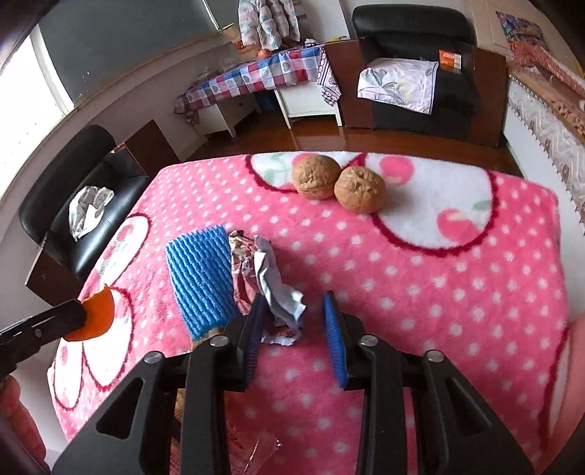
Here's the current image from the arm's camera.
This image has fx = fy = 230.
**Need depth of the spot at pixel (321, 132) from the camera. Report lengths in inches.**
Roughly 48.9 inches from the viewpoint.

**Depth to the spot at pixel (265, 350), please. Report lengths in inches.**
It's about 4.8 inches away.

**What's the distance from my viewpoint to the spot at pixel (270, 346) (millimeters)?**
It's about 122 millimeters away.

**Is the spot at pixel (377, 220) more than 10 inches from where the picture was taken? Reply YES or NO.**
NO.

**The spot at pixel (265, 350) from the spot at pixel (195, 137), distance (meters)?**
Roughly 2.027 meters.

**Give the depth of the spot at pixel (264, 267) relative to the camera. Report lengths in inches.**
Maybe 4.7 inches.

